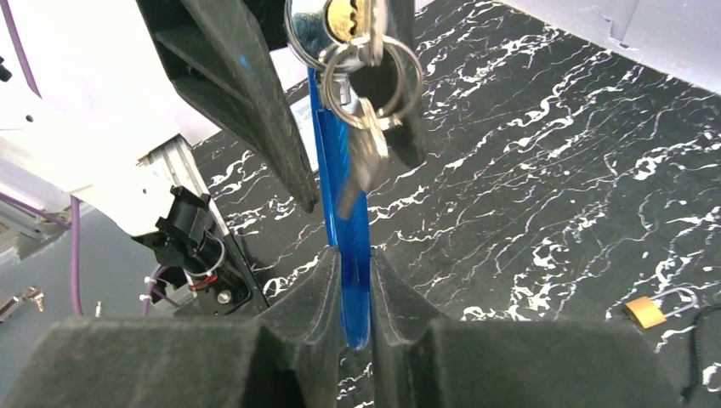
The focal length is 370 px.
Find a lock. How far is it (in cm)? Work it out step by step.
Pixel: (642, 309)
Opposite edges: (657, 294), (666, 321)
Apparent span = sqrt((666 - 657)**2 + (321 - 294)**2) = 28 px
Real span ~ 3.0 cm
Distance = focal length * real span / apparent span = 370 * 3.0 / 28 = 39.6 cm
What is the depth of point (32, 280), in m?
0.626
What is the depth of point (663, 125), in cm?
52.9
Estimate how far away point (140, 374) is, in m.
0.031
